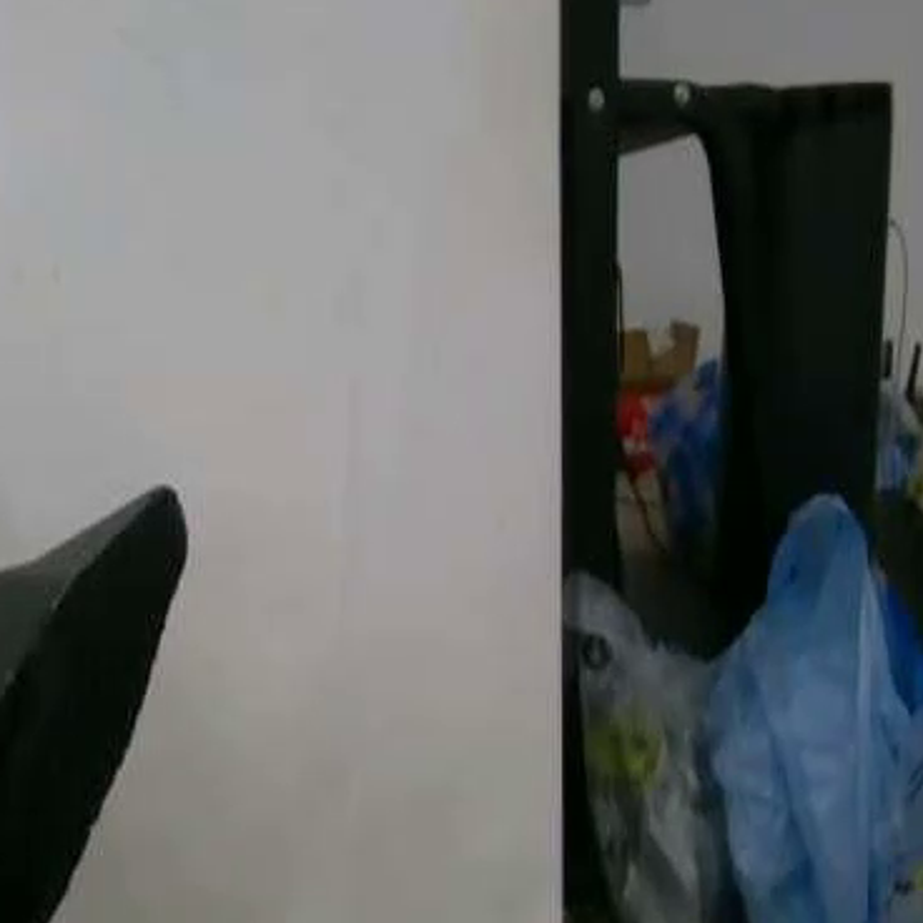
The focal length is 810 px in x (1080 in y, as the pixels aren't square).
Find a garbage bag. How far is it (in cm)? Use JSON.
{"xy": [660, 831], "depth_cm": 67.9}
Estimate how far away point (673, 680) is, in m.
0.707
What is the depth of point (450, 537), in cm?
45.0
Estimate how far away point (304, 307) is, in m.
0.415
